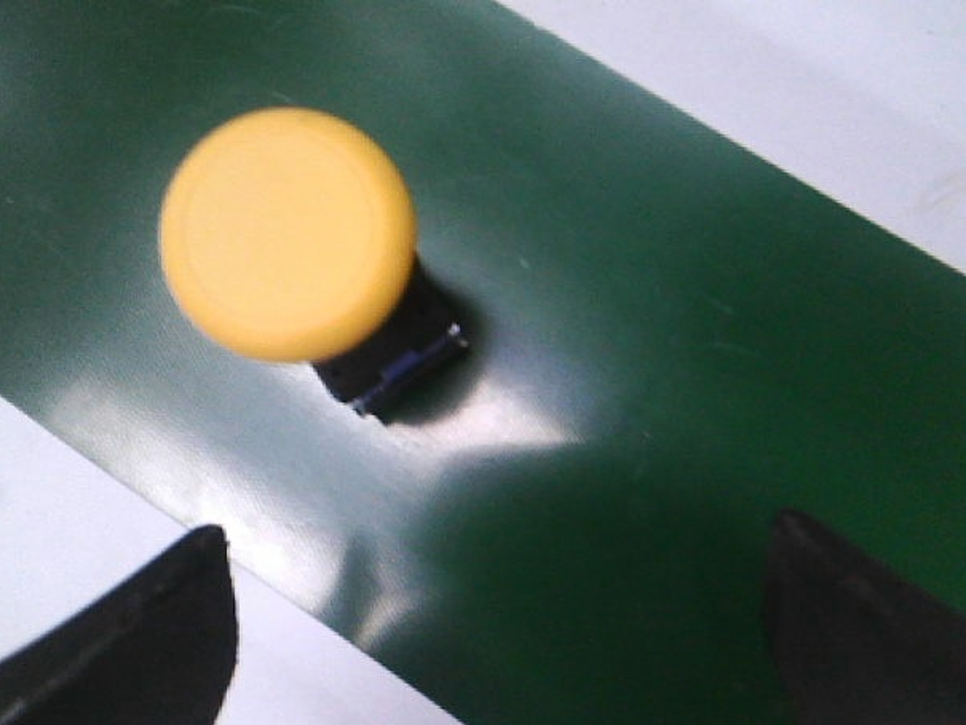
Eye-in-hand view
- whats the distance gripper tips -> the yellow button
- about 0.061 meters
